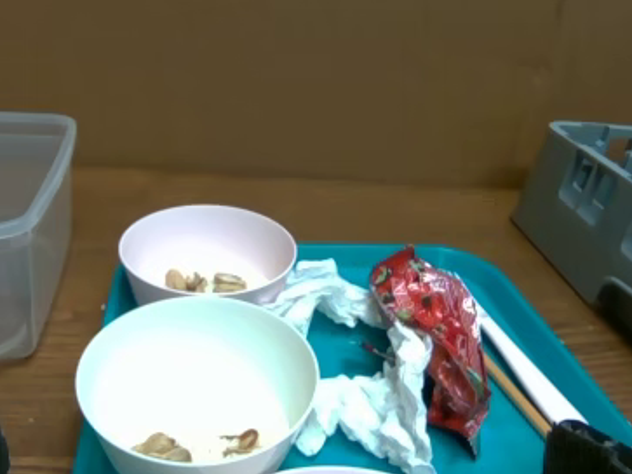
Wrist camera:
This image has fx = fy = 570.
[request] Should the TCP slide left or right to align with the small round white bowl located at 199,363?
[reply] left
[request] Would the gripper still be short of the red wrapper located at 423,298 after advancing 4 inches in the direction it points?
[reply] yes
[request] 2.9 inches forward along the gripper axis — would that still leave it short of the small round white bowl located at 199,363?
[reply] yes
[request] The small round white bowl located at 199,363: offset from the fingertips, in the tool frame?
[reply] 1.7 inches to the left, 5.1 inches down, 7.3 inches forward
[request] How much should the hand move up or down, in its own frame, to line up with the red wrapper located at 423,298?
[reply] 4.3 inches down
